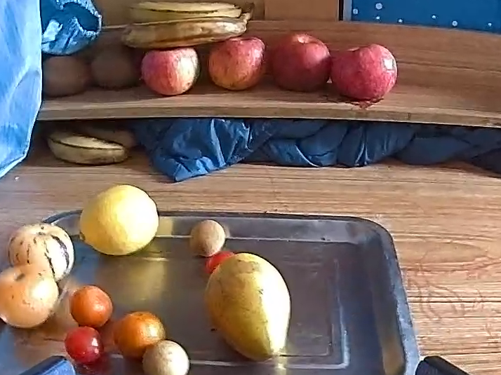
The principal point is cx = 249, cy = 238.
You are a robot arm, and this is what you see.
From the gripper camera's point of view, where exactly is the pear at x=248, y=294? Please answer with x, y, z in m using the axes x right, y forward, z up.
[0.002, 0.305, -0.035]
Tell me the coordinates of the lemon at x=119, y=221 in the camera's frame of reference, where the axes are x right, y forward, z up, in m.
[-0.095, 0.389, 0.010]
